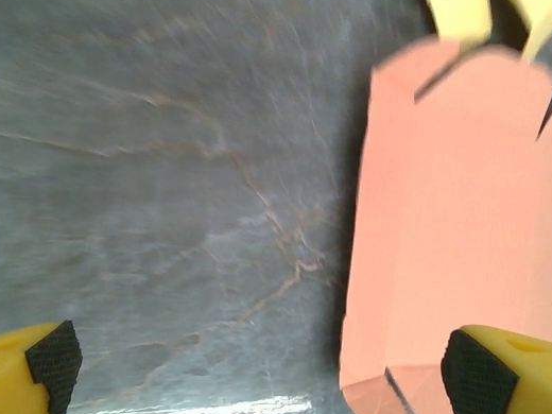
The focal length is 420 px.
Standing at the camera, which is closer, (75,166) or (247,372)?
(75,166)

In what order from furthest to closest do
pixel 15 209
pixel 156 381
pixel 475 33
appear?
1. pixel 475 33
2. pixel 156 381
3. pixel 15 209

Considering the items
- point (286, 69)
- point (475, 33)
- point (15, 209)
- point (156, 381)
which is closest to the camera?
point (15, 209)

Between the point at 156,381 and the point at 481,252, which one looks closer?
the point at 156,381

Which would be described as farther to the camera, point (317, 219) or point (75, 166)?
point (317, 219)

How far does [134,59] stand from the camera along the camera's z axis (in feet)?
0.524

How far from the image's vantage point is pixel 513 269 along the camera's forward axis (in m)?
0.262

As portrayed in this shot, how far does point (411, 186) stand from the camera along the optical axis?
0.737ft

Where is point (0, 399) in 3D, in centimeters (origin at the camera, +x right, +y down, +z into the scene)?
(-4.5, 3.2, 6.7)

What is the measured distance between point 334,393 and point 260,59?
162 mm

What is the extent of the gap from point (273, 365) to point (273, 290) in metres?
0.034

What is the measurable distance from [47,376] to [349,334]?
0.151 metres

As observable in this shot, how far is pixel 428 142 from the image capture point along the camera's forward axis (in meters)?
0.229

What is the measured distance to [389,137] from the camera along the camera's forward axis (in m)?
0.215

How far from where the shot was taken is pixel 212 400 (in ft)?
0.591

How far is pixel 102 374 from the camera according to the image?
16.0 cm

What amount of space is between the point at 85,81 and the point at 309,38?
0.336 feet

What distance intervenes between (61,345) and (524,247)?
0.270 m

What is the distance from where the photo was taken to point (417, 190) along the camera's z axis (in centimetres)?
22.7

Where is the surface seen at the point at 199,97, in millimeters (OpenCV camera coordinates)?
(-32, -46, 172)

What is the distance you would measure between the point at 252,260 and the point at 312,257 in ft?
0.101

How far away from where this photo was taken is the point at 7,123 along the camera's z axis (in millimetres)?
142

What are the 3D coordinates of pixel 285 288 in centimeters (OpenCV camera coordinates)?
(0.4, 3.7, 19.3)
